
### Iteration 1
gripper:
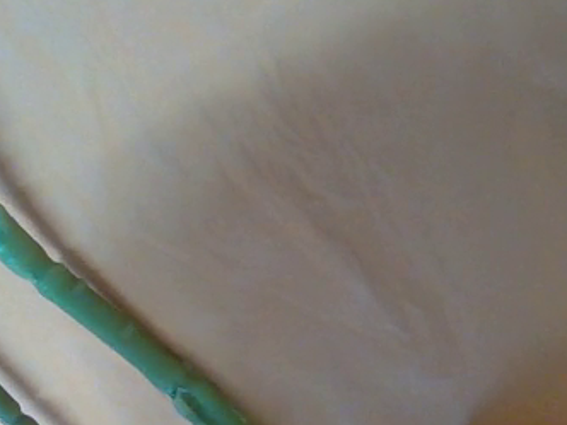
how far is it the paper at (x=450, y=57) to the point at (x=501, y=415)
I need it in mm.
Looks like 50 mm.
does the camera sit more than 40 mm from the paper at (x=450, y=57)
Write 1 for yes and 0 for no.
1

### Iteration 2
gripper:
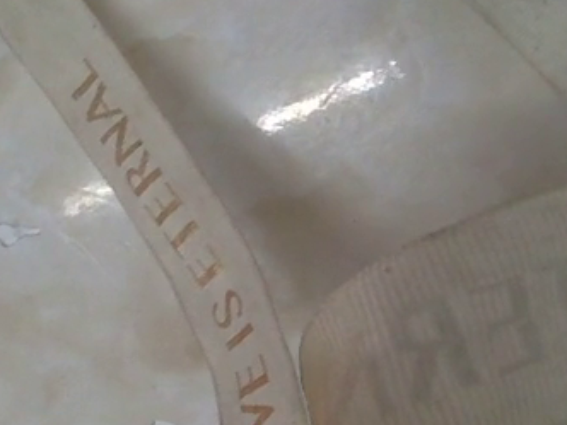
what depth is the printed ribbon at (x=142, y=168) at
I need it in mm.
Somewhere near 176 mm.
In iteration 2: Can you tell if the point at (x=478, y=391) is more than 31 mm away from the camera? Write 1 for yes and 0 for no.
1

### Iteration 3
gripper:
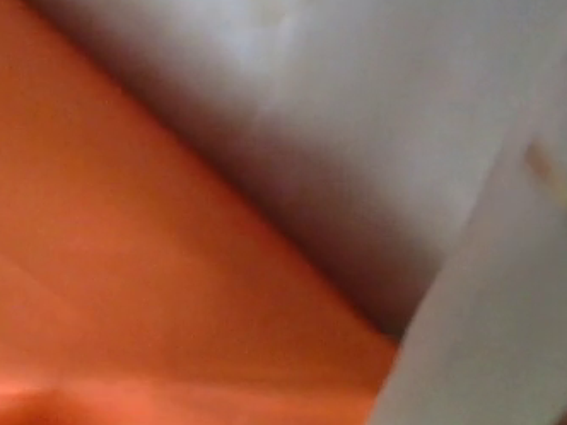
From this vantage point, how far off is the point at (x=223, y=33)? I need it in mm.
It's roughly 120 mm from the lens.

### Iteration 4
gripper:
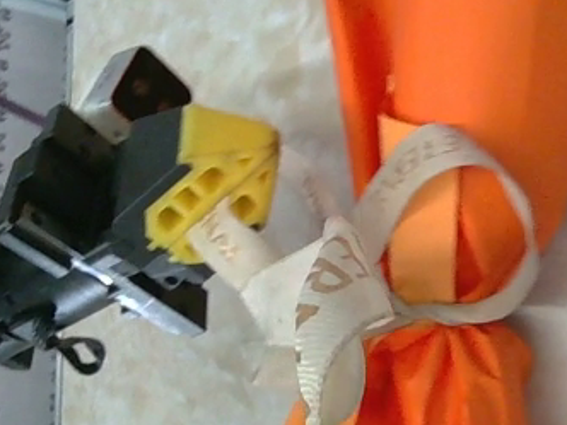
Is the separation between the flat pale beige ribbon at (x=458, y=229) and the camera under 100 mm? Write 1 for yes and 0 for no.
0
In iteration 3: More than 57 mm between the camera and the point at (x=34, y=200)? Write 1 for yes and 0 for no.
1
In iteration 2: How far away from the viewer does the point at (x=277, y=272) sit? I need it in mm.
Roughly 174 mm.
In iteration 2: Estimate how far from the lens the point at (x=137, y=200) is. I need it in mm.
It's 179 mm away.
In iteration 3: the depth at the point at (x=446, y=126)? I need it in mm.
It's 101 mm away.
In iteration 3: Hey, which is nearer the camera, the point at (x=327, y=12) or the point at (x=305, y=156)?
I'd say the point at (x=327, y=12).
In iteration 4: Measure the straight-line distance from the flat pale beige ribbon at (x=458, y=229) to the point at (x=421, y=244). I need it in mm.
About 18 mm apart.
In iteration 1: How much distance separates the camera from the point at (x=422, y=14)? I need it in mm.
Approximately 66 mm.
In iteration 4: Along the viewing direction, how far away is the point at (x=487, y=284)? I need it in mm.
Estimated at 265 mm.
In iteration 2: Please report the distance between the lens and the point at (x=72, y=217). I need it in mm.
Close to 187 mm.
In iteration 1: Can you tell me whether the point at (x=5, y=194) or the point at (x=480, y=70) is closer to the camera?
Should be the point at (x=480, y=70).
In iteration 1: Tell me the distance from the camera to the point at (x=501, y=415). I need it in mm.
Estimated at 89 mm.
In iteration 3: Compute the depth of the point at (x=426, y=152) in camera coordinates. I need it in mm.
Depth: 107 mm.
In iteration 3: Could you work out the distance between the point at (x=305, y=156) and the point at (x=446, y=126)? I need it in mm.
About 34 mm apart.
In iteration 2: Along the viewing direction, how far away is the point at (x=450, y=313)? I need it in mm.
Around 65 mm.
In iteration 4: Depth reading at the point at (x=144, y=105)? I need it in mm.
334 mm.
